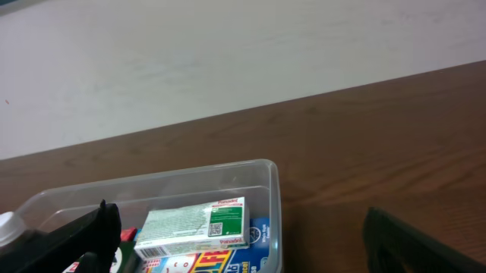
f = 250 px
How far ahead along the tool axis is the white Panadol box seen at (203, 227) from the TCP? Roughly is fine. 12 cm
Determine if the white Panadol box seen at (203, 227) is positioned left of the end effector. yes
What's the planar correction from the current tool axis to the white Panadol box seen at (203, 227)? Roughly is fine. left by 4 cm and down by 12 cm
